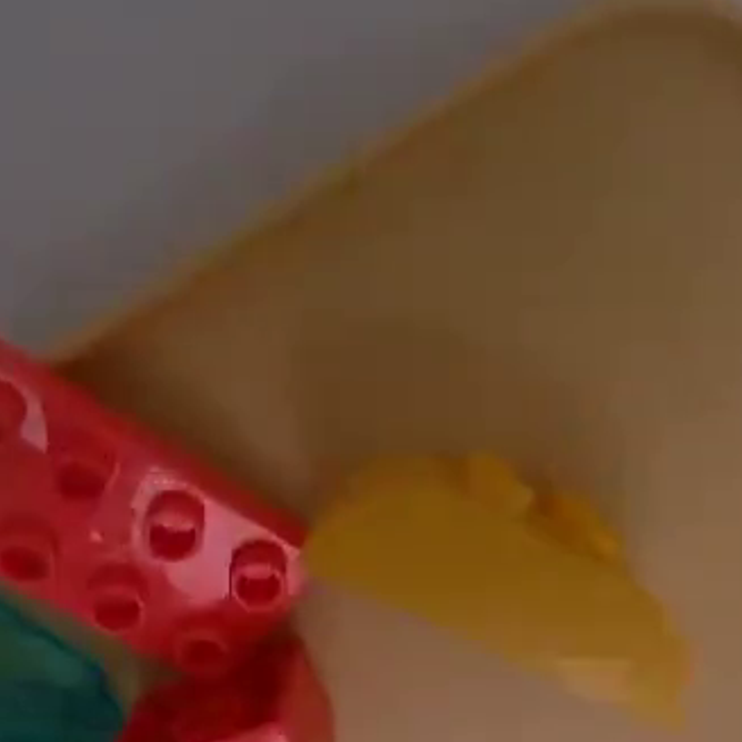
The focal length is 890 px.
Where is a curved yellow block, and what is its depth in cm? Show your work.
Position in the image: (493, 572)
Opposite edges: (341, 491), (687, 639)
Span in pixels = sqrt((687 - 341)**2 + (639 - 491)**2) = 376 px
Real span ~ 5.9 cm
Depth = focal length * real span / span in pixels = 890 * 5.9 / 376 = 14.0 cm
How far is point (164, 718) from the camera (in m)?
0.147
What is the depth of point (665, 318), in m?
0.156
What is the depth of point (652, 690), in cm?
13.9
